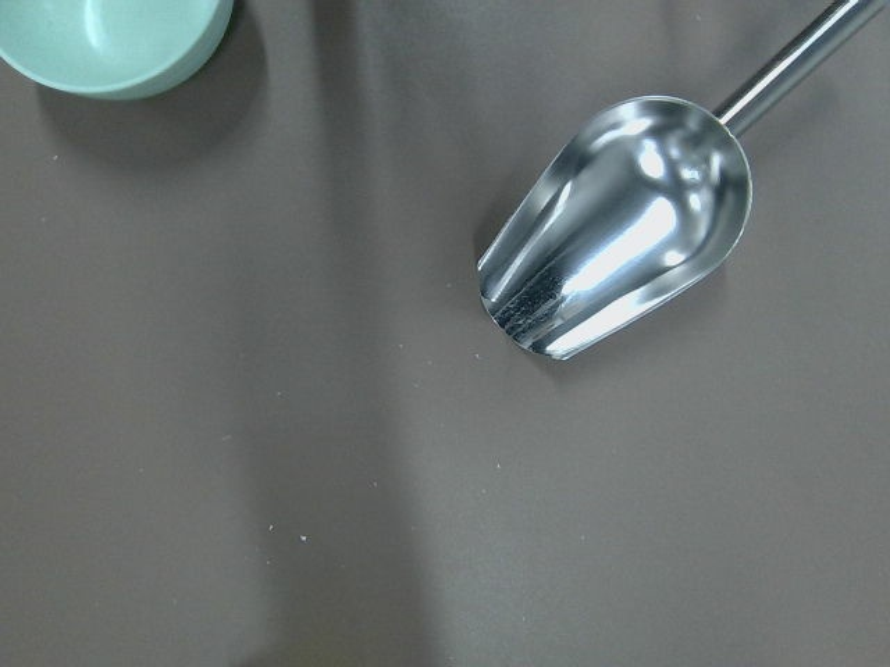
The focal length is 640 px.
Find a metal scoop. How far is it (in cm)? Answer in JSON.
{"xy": [619, 229], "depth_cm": 34.2}
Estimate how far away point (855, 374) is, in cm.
35.8
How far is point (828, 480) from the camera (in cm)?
35.9
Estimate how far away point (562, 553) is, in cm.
36.5
